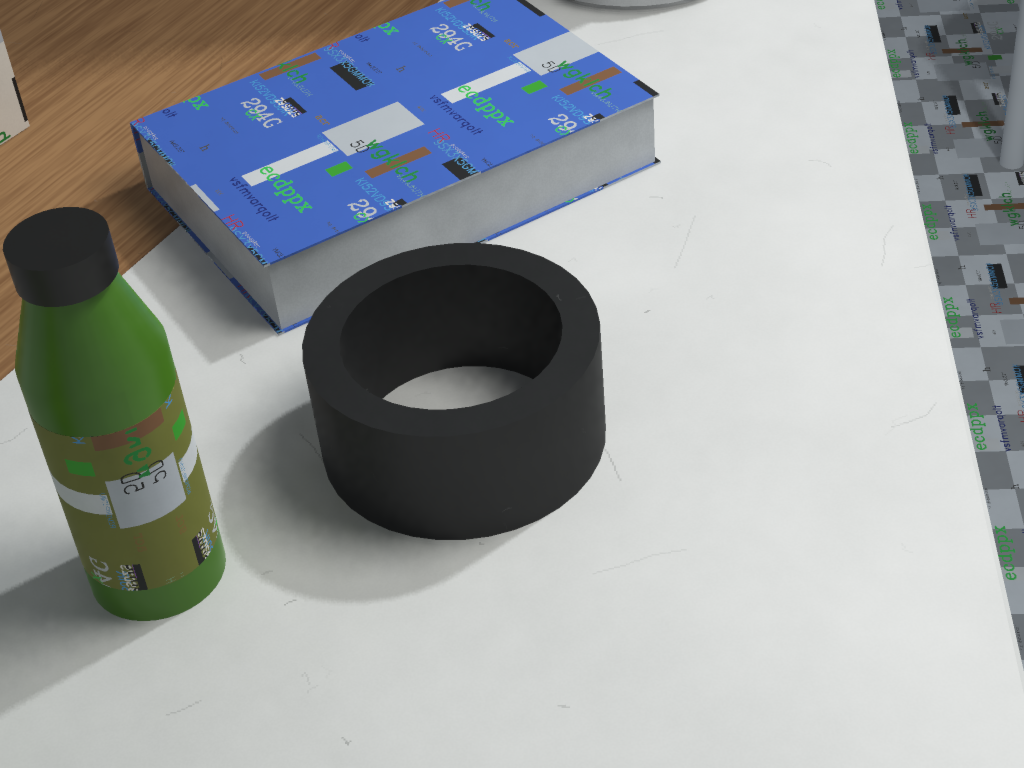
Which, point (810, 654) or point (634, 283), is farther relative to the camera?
point (634, 283)

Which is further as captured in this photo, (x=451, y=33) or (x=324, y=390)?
(x=451, y=33)

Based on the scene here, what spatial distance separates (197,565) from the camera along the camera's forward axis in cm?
56.8

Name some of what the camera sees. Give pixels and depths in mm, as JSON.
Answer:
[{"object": "book", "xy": [393, 147], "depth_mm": 706}]

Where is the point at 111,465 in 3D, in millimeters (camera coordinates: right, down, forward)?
(-120, 24, 526)

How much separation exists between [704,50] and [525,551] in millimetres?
319

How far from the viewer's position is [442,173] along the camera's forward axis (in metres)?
0.69

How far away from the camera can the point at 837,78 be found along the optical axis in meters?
0.78

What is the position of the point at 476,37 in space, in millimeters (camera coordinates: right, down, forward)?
(-15, -151, 766)

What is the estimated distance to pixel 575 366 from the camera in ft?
1.90

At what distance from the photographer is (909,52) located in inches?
92.20

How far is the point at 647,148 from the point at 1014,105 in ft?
4.78

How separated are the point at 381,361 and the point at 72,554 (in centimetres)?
12.8

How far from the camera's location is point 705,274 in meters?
0.69

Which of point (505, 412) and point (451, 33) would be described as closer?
point (505, 412)

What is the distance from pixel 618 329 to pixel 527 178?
0.271 feet

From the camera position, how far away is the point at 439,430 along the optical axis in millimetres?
560

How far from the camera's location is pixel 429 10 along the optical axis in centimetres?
78.6
